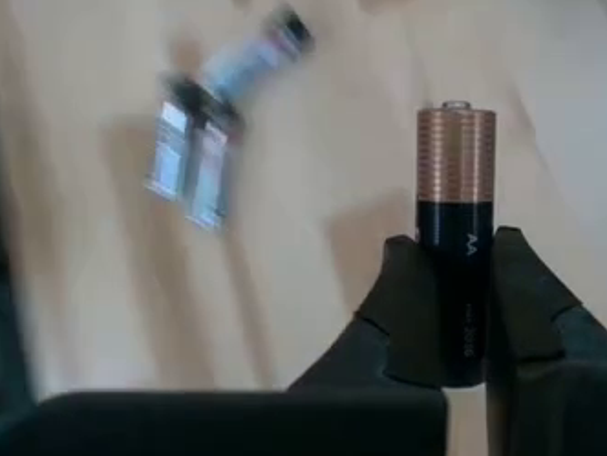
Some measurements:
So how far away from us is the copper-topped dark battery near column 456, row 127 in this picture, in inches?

Maybe 3.8 in.

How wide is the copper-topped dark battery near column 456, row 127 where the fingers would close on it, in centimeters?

Close to 1.2 cm.

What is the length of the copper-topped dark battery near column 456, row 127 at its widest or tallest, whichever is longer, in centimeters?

4.3 cm end to end.

